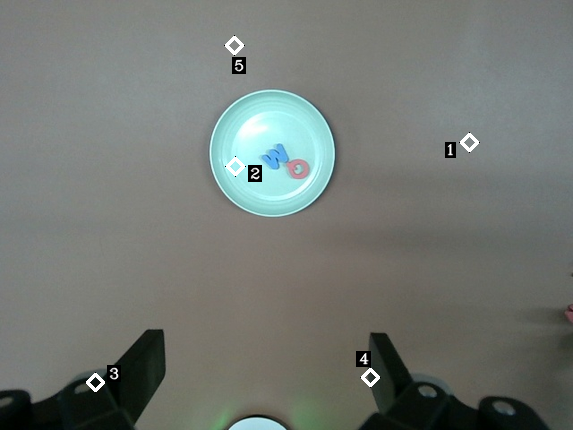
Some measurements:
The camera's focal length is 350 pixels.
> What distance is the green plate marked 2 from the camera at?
57.4 cm
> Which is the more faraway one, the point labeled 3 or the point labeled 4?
the point labeled 4
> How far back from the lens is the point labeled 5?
53.6 cm
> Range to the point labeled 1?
56.5 cm
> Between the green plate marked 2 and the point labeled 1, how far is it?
38.7 cm
